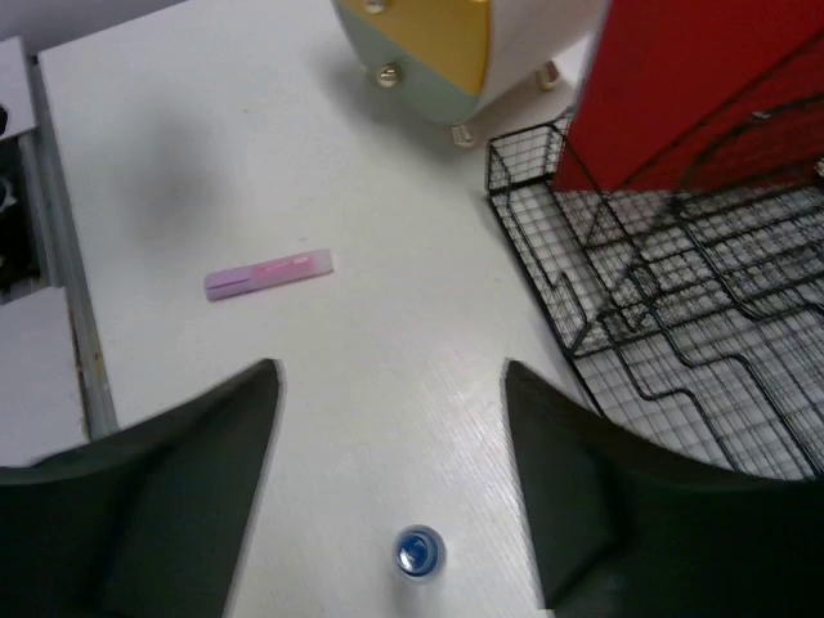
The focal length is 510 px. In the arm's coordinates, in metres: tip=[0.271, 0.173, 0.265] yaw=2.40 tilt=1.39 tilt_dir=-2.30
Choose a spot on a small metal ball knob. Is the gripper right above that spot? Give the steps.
Small metal ball knob: pixel (388, 74)
Where the gripper would land: (422, 504)
Error right in the picture ≈ -0.031 m
Error up in the picture ≈ 0.386 m
Picture right, in the arm's axes = (cos(yaw), sin(yaw)) = (cos(2.40), sin(2.40)) = (-0.737, 0.675)
Picture up, in the arm's axes = (-sin(yaw), cos(yaw)) = (-0.675, -0.737)
Move = error right · picture right + error up · picture up = -0.031 · (-0.737, 0.675) + 0.386 · (-0.675, -0.737) = (-0.238, -0.305) m
Goal = tip + move = (0.271, 0.173) + (-0.238, -0.305) = (0.033, -0.132) m
Distance to move = √((-0.238)² + (-0.305)²) = 0.387 m
Lined up (within 0.02 m)? 0.387 ≥ 0.02, so no
